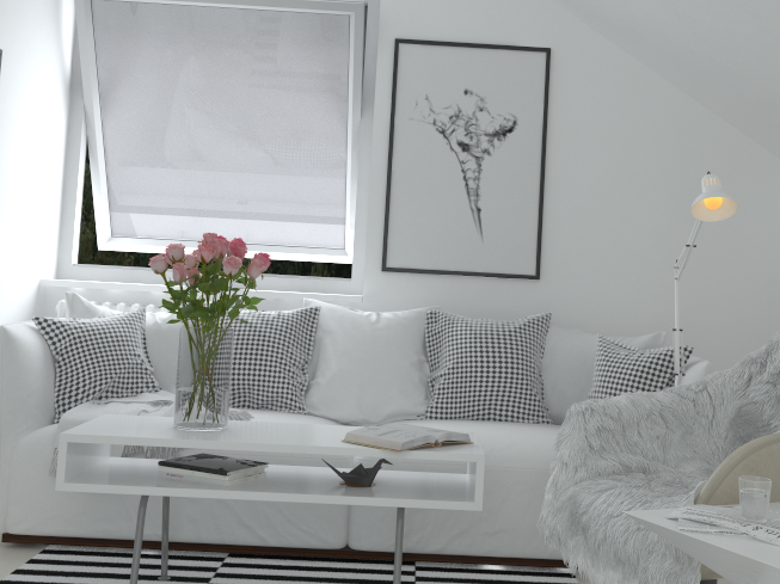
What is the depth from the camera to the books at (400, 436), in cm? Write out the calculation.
Edge pixels: (343, 438), (471, 438)
Actual span parallel to the image plane: about 38.3 cm
Span in the image = 471 - 343 = 128 px
Focal length: about 1060 px
Distance = focal length * actual span / span in the image = 1060 * 38.3 / 128 = 317.2 cm
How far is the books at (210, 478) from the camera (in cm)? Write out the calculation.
Edge pixels: (157, 475), (260, 477)
Actual span parallel to the image plane: about 31.0 cm
Span in the image = sqrt((260 - 157)^2 + (477 - 475)^2) = 103 px
Distance = focal length * actual span / span in the image = 1060 * 31.0 / 103 = 319.0 cm
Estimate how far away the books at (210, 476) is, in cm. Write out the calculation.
Edge pixels: (158, 470), (265, 471)
Actual span parallel to the image plane: about 32.5 cm
Span in the image = sqrt((265 - 158)^2 + (471 - 470)^2) = 107 px
Distance = focal length * actual span / span in the image = 1060 * 32.5 / 107 = 322.0 cm
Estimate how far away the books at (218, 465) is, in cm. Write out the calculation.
Edge pixels: (161, 460), (263, 472)
Actual span parallel to the image plane: about 30.9 cm
Span in the image = sqrt((263 - 161)^2 + (472 - 460)^2) = 103 px
Distance = focal length * actual span / span in the image = 1060 * 30.9 / 103 = 318.0 cm
